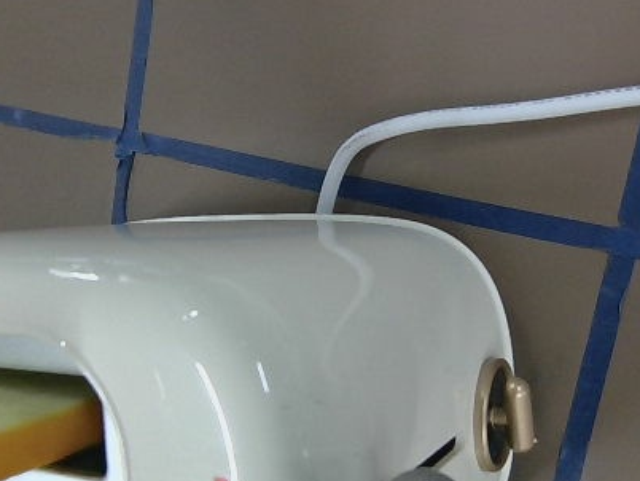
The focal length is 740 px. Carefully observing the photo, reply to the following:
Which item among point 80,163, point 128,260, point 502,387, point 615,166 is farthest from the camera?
point 80,163

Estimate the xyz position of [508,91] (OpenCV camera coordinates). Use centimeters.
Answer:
(7.3, -5.8, 28.6)

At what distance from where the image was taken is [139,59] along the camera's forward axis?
37.6 centimetres

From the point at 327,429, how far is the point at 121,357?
0.161ft

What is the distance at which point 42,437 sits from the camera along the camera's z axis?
0.622 ft

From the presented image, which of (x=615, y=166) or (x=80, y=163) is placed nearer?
(x=615, y=166)

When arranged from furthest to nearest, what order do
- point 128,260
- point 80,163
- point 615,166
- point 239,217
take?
point 80,163, point 239,217, point 615,166, point 128,260

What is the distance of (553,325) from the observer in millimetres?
281

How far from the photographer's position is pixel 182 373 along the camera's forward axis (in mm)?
164

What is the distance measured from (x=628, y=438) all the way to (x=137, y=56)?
0.284 metres

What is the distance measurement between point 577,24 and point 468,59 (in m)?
0.043

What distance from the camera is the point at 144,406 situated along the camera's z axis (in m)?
0.168

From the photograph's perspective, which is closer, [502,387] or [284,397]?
[284,397]

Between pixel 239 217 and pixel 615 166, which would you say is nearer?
pixel 615 166

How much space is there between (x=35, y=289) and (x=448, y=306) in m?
0.123

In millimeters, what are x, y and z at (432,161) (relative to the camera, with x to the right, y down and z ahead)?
(46, -32, 303)

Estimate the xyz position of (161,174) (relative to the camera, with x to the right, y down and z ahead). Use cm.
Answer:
(-7.7, -3.2, 37.3)

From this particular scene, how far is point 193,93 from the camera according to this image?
1.185 ft

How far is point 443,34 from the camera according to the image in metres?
0.299

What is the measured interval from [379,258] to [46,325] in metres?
0.098

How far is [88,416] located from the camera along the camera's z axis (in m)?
0.200

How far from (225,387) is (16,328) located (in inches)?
2.36

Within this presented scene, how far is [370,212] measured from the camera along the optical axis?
317mm
